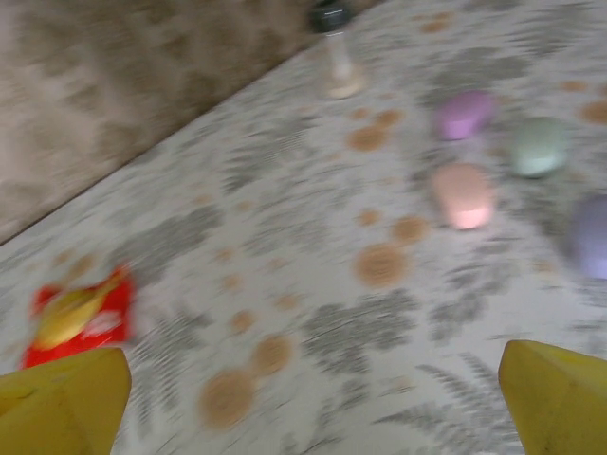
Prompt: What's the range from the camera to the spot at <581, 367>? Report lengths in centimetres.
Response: about 7.3 cm

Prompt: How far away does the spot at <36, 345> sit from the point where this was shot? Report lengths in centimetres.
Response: about 29.7 cm

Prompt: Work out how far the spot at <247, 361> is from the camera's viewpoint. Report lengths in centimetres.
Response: about 26.4 cm

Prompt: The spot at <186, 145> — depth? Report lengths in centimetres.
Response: about 50.7 cm

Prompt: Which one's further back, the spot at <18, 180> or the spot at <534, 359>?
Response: the spot at <18, 180>

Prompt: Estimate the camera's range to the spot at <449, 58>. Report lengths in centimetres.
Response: about 48.1 cm

